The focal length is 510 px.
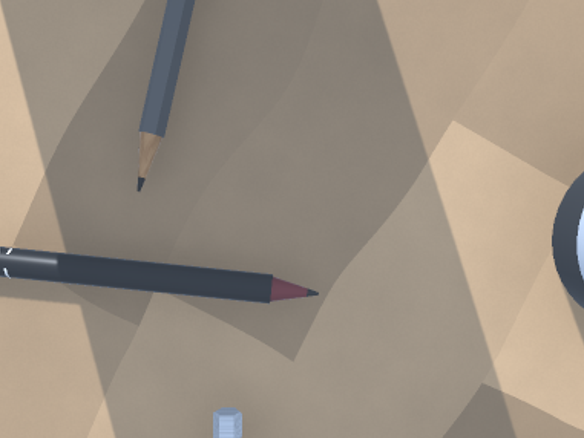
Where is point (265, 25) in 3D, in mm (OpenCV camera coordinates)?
(-9, -65, 177)

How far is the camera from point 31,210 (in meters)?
0.17

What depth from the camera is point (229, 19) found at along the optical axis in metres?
0.18

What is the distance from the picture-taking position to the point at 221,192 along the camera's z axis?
0.581 feet

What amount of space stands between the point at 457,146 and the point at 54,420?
0.17m

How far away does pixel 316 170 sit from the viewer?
178 millimetres

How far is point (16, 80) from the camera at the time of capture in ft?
0.57

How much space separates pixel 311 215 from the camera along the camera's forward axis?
178 millimetres

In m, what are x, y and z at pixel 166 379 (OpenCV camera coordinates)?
(-0.045, 0.057, 0.177)

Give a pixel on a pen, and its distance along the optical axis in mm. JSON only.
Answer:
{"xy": [86, 270], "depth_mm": 166}

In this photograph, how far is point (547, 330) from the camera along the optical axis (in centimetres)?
18.2

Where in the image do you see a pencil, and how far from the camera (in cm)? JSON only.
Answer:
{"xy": [175, 23], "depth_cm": 16.7}

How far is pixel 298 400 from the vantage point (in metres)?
0.18
